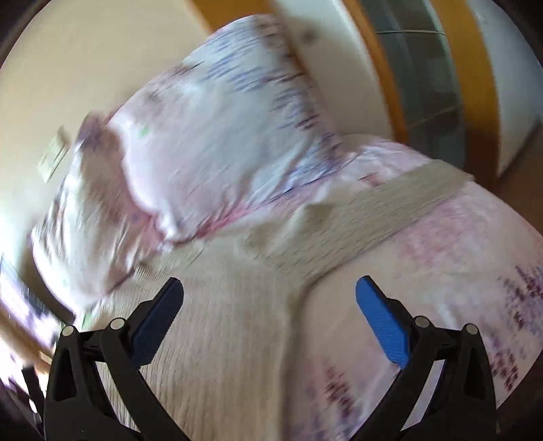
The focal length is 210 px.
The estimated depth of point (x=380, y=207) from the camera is 12 inches.
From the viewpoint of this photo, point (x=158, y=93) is 13 inches away.
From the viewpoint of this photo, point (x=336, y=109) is 19 inches away.
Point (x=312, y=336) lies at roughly 8 inches from the camera.
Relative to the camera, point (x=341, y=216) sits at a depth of 13 inches.
